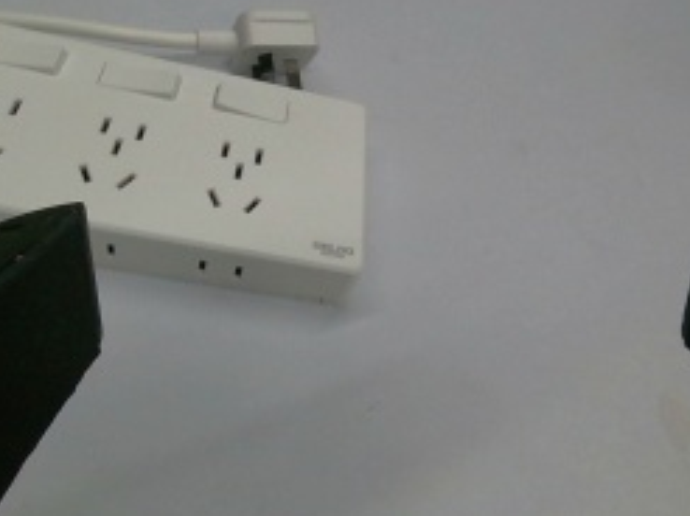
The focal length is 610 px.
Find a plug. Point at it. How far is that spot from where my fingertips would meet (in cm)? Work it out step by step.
Where the fingertips would meet: pixel (405, 229), depth ≈ 11.2 cm
Plug: pixel (273, 32), depth ≈ 26.3 cm
Ahead = object depth − fingertip depth = 26.3 − 11.2 = 15.1 cm
Right of the fingertips ≈ -4.3 cm
Down from the fingertips ≈ -8.3 cm
Total distance = √(ahead² + right² + down²) = √(15.1² + (-4.3)² + (-8.3)²) = 17.8 cm
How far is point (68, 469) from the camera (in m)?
0.18
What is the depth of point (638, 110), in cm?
35.8
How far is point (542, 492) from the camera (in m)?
0.21
